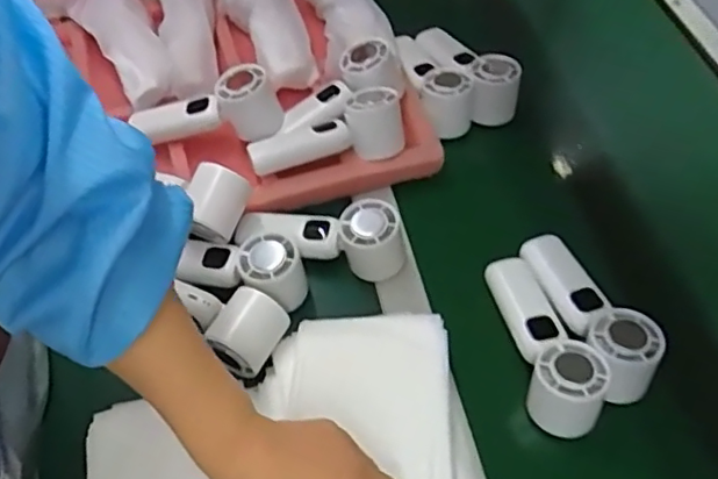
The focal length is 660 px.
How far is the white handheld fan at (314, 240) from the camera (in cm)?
60.7
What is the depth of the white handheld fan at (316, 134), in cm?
64.3
